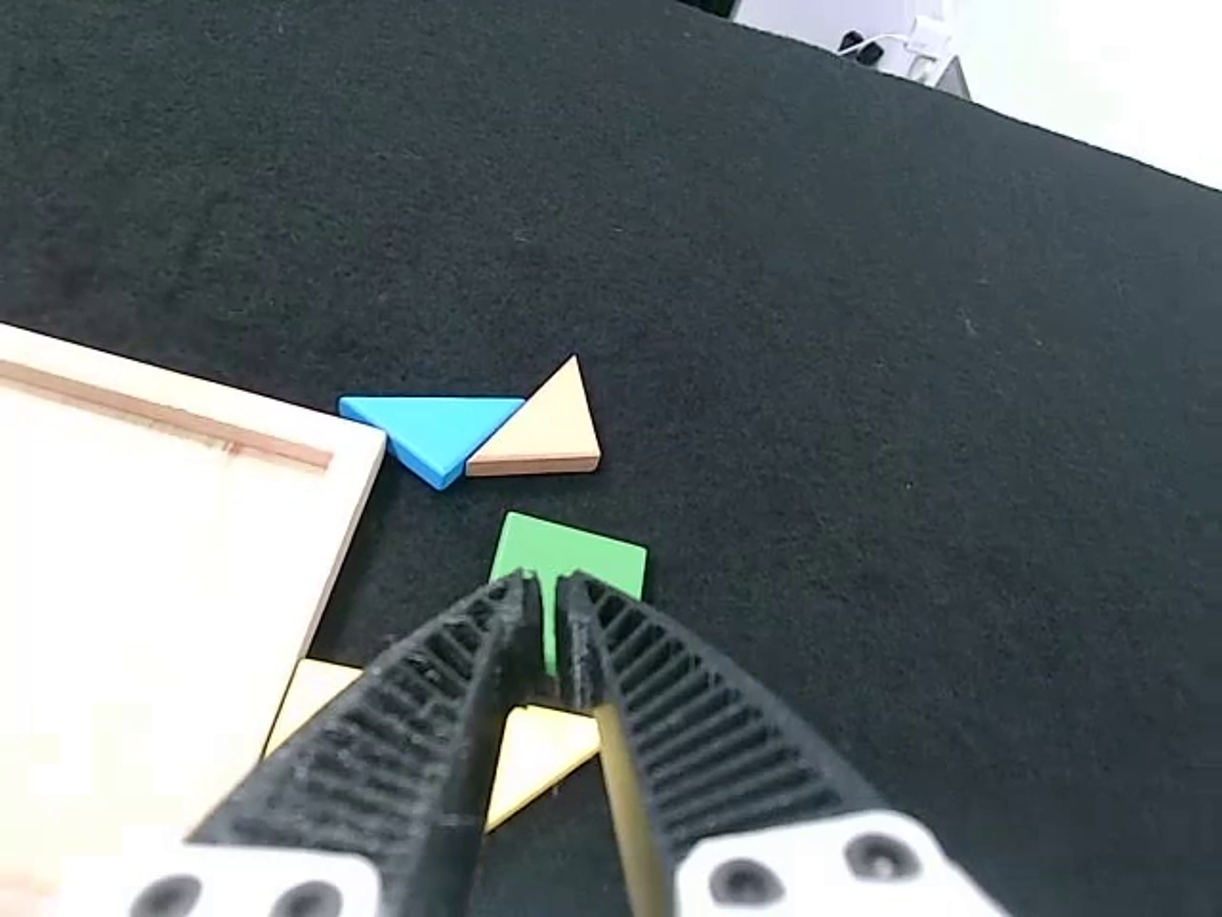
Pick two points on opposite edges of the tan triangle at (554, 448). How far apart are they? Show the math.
Actual size: about 2.1 cm
Edges: (518, 412), (576, 470)
Size in pixels = sqrt((576 - 518)^2 + (470 - 412)^2) = 82 px
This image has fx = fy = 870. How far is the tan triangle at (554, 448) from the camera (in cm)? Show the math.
Depth = focal length * actual size / size in pixels = 870 * 2.1 / 82 = 22.3 cm
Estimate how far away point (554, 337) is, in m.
0.243
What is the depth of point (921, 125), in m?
0.345
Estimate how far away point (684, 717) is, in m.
0.099
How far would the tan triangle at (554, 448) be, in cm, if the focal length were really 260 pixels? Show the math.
Depth = focal length * actual size / size in pixels = 260 * 2.1 / 82 = 6.7 cm
